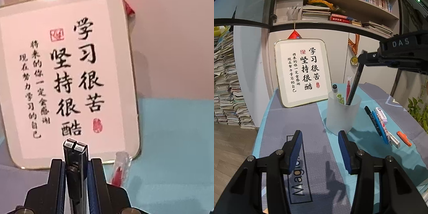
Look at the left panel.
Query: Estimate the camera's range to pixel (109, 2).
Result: 0.313 m
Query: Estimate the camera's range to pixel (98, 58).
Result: 0.328 m
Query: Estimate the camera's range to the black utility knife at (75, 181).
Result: 0.114 m
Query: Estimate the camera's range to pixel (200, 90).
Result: 0.640 m
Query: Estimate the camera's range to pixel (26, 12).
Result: 0.313 m
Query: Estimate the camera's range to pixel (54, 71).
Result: 0.330 m
